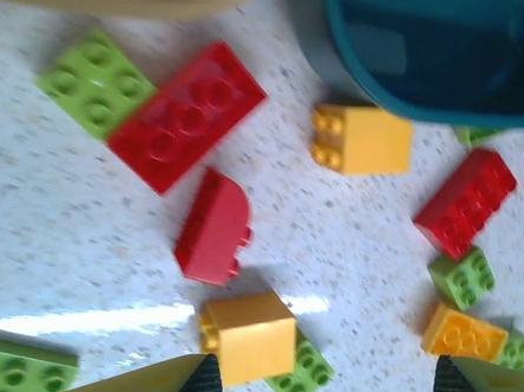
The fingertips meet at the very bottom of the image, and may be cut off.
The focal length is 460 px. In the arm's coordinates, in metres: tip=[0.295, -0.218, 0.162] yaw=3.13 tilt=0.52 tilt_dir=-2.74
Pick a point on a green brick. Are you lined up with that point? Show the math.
Green brick: at (93, 82)
Spot straight below the gripper: (196, 220)
Error right in the picture ≈ -0.034 m
Error up in the picture ≈ 0.059 m
Picture right, in the arm's axes = (cos(yaw), sin(yaw)) = (cos(3.13), sin(3.13)) = (-1.000, 0.012)
Picture up, in the arm's axes = (-sin(yaw), cos(yaw)) = (-0.012, -1.000)
Move = error right · picture right + error up · picture up = -0.034 · (-1.000, 0.012) + 0.059 · (-0.012, -1.000) = (0.033, -0.059) m
Goal = tip + move = (0.295, -0.218) + (0.033, -0.059) = (0.328, -0.277) m
Distance to move = √(0.033² + (-0.059)²) = 0.068 m
Lined up (within 0.02 m)? 0.068 ≥ 0.02, so no
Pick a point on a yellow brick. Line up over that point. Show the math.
Yellow brick: at (357, 139)
Spot straight below the gripper: (196, 220)
Error right in the picture ≈ 0.076 m
Error up in the picture ≈ 0.032 m
Picture right, in the arm's axes = (cos(yaw), sin(yaw)) = (cos(3.13), sin(3.13)) = (-1.000, 0.012)
Picture up, in the arm's axes = (-sin(yaw), cos(yaw)) = (-0.012, -1.000)
Move = error right · picture right + error up · picture up = 0.076 · (-1.000, 0.012) + 0.032 · (-0.012, -1.000) = (-0.076, -0.031) m
Goal = tip + move = (0.295, -0.218) + (-0.076, -0.031) = (0.219, -0.249) m
Distance to move = √((-0.076)² + (-0.031)²) = 0.082 m
Lined up to begin with (within 0.02 m)? 0.082 ≥ 0.02, so no
